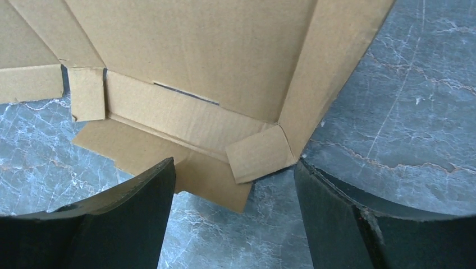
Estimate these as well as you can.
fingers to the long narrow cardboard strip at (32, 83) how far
Around 7.2 inches.
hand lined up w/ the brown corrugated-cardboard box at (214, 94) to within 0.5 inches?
No.
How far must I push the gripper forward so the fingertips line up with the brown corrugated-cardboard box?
Around 1.3 inches.
